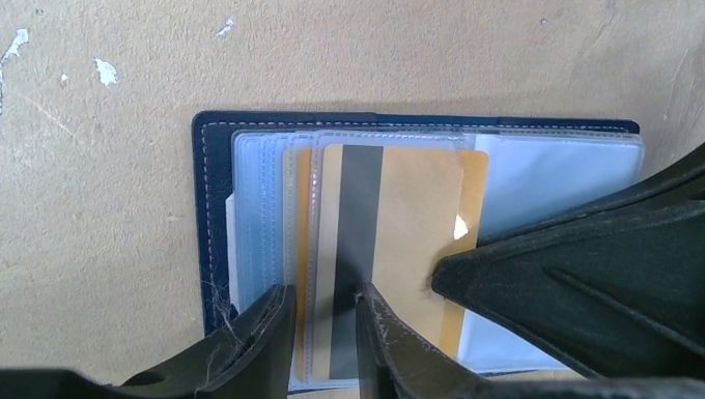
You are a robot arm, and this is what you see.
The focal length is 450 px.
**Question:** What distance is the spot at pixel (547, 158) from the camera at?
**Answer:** Somewhere near 6.3 inches.

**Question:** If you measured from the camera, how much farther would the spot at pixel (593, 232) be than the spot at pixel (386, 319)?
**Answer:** Looks like 1.0 inches.

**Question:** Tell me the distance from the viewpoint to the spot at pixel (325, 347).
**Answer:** Looks like 6.2 inches.

